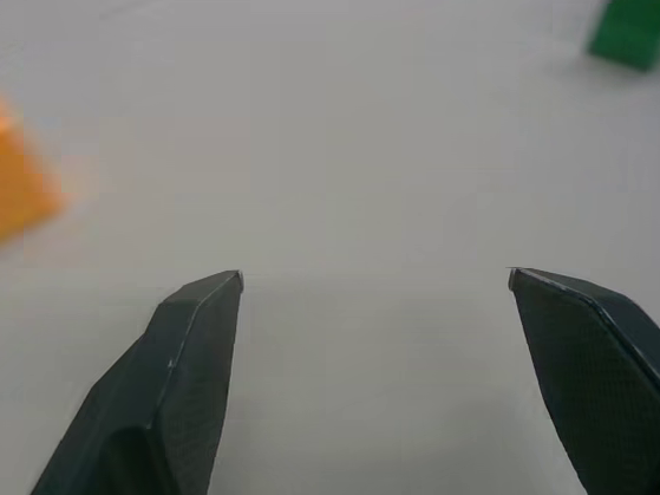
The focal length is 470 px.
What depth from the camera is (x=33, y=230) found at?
154 millimetres

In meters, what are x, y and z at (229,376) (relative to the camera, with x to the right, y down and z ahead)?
(-0.018, 0.023, 0.083)

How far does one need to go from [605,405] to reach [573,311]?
0.051ft

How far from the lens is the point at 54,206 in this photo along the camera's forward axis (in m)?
0.16

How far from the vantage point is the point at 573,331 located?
0.250ft

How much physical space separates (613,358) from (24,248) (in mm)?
163

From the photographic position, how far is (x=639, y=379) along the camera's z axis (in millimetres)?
62

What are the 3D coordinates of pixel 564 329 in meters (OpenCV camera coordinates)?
(0.040, 0.014, 0.078)

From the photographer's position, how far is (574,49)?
22.5 cm

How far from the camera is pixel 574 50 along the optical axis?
0.23 meters

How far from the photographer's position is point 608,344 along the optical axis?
0.223ft

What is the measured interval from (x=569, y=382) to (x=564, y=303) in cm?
1.3

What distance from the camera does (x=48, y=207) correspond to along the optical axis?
16.1 centimetres

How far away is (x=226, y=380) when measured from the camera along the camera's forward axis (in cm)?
8.1

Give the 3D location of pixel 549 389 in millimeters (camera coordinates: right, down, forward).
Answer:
(38, 25, 80)

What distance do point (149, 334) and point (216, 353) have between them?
0.01 metres

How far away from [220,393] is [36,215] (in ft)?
0.40
